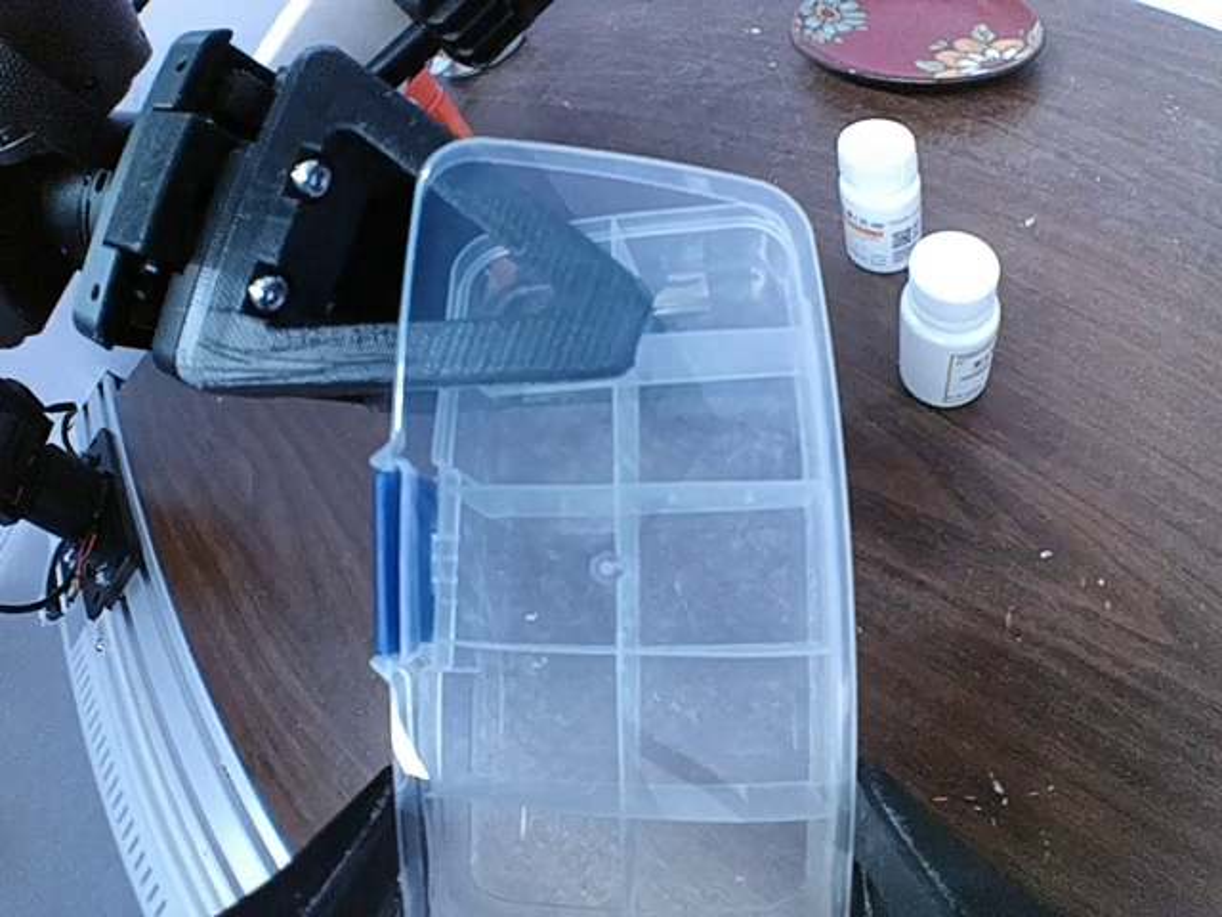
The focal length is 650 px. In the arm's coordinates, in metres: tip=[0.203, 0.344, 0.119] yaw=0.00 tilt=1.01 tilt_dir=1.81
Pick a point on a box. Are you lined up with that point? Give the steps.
Box: pixel (631, 554)
Where the gripper would land, going straight down: (631, 801)
Error right in the picture ≈ 0.008 m
Error up in the picture ≈ 0.034 m
Picture right, in the arm's axes = (cos(yaw), sin(yaw)) = (cos(0.00), sin(0.00)) = (1.000, 0.000)
Picture up, in the arm's axes = (-sin(yaw), cos(yaw)) = (0.000, 1.000)
Move = error right × picture right + error up × picture up = 0.008 × (1.000, 0.000) + 0.034 × (0.000, 1.000) = (0.008, 0.034) m
Goal = tip + move = (0.203, 0.344) + (0.008, 0.034) = (0.211, 0.378) m
Distance to move = √(0.008² + 0.034²) = 0.035 m
Lined up (within 0.02 m)? 0.035 ≥ 0.02, so no
